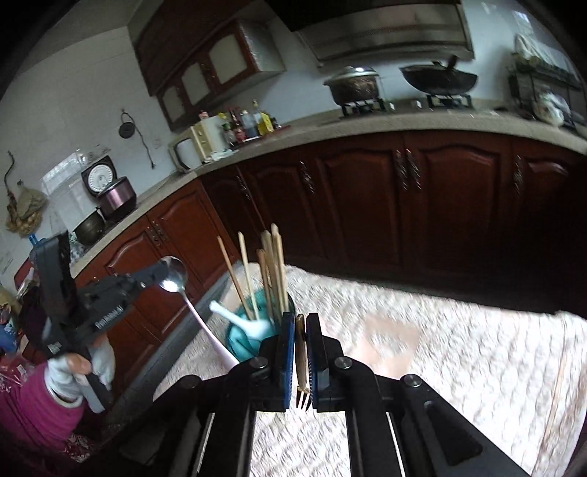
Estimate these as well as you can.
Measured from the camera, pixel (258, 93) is 124.2 centimeters away.
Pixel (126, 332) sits 96.5 centimeters from the camera.
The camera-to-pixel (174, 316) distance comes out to 123.5 centimeters.
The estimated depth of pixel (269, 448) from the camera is 25.2 centimeters.
